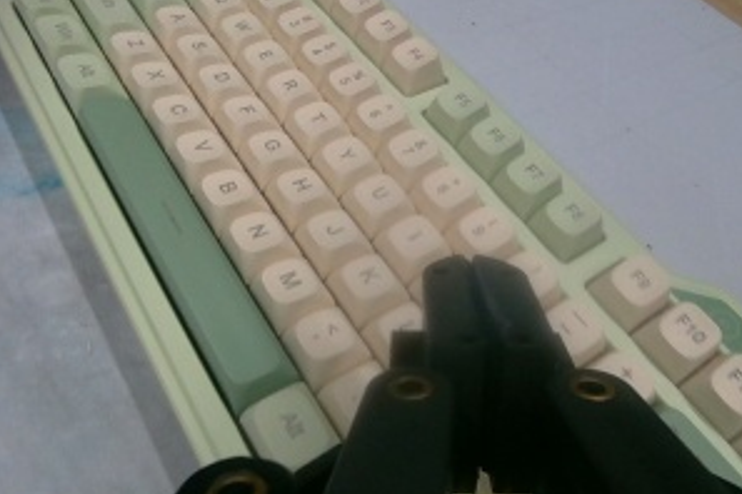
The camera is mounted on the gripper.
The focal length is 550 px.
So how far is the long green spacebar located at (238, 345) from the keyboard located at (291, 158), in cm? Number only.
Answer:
6.6
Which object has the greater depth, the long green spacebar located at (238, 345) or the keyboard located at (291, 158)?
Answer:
keyboard
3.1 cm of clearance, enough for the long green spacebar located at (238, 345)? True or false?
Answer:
true
